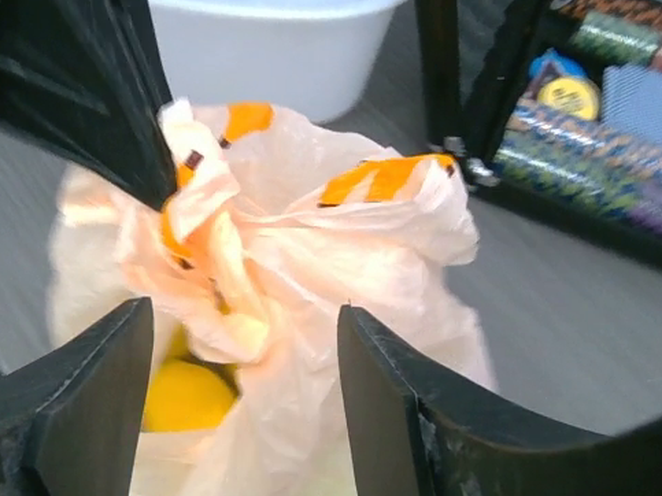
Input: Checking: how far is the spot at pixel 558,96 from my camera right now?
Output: around 21.8 inches
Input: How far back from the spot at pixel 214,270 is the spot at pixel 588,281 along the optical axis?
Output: around 12.0 inches
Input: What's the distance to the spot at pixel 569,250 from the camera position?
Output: around 19.8 inches
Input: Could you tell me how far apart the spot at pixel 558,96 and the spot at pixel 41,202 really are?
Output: around 17.9 inches
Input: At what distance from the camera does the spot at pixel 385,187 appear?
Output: around 8.1 inches
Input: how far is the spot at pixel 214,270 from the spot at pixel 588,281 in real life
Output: around 15.1 inches
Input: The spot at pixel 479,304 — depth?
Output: around 18.3 inches
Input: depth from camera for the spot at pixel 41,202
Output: around 17.8 inches
